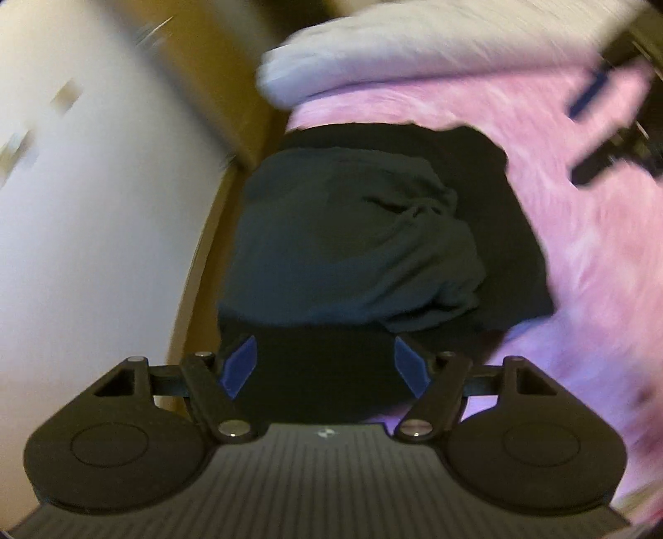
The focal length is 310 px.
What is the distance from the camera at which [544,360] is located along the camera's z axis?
0.764 feet

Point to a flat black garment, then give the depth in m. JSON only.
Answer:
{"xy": [518, 232], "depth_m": 0.294}

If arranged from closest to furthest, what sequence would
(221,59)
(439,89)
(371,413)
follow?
(371,413)
(439,89)
(221,59)

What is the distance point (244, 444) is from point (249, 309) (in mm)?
267

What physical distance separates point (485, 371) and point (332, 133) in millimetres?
509

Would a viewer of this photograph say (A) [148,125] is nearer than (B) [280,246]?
No

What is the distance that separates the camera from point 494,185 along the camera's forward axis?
33.1 centimetres

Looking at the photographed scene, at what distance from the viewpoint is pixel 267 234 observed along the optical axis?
37.8 cm

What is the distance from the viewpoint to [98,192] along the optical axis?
866 mm

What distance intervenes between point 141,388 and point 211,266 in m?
1.340

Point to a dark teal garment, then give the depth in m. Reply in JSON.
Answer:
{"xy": [352, 241], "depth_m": 0.331}

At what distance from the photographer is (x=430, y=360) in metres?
0.094

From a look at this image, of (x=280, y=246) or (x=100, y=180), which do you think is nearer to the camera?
(x=280, y=246)

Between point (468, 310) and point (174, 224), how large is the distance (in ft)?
4.176

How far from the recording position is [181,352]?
109.8cm

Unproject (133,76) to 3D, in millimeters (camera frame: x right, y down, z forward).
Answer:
(-904, -883, 1015)

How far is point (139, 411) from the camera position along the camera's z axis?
5.5 centimetres

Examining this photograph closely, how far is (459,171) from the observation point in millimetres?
355

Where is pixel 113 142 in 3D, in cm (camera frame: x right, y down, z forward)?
(-85.6, -49.0, 93.6)
